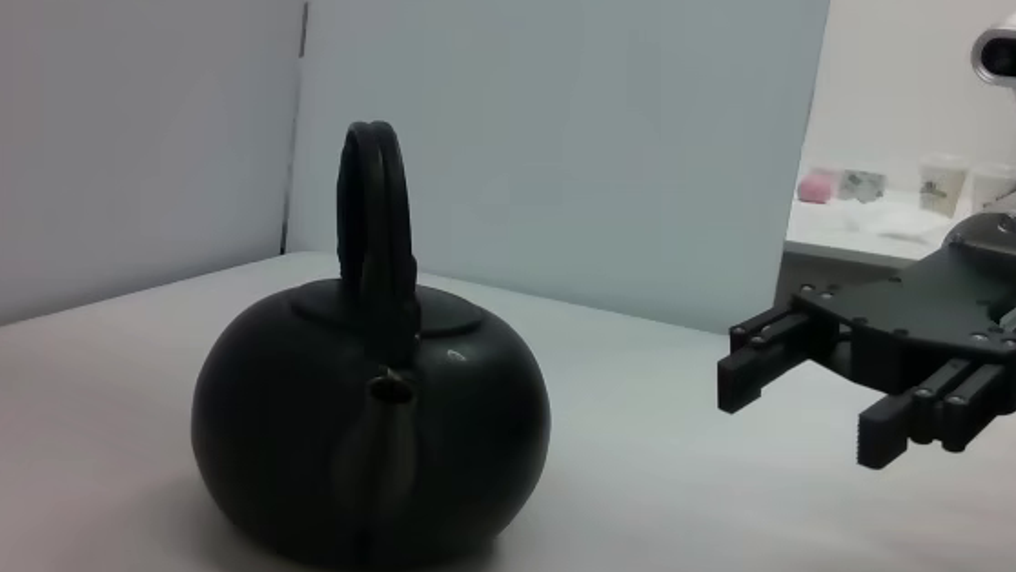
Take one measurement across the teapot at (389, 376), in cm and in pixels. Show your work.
Actual size ~ 11.7 cm
Endpoints: (266, 299), (540, 471)
Size in the image = sqrt((540 - 266)**2 + (471 - 299)**2) = 324 px
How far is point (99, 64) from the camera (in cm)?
67.2
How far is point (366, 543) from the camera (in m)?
0.369
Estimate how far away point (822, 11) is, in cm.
77.0
